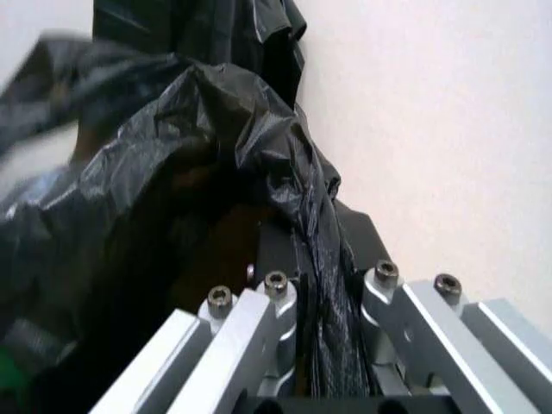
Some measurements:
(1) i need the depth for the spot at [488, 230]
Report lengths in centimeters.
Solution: Estimated at 33.9 cm.
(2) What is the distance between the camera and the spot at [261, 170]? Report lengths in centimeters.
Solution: 11.2 cm.
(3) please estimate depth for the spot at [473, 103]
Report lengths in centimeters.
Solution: Its depth is about 32.6 cm.
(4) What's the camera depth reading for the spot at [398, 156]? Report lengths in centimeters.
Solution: Depth: 36.0 cm.
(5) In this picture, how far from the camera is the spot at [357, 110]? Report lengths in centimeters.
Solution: Roughly 36.9 cm.
